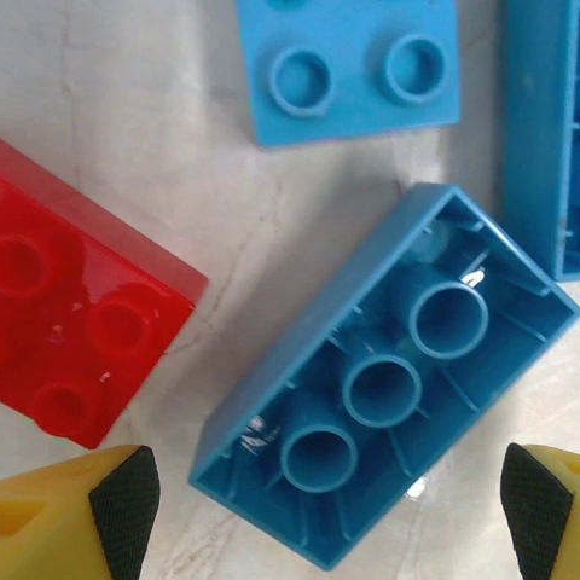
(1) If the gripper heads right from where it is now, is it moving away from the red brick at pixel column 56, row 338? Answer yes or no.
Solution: Yes.
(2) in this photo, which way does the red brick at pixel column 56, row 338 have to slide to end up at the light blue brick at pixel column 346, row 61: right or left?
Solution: right
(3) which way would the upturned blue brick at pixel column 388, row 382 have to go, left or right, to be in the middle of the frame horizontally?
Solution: left
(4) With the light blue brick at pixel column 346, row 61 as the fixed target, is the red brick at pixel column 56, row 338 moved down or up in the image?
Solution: up
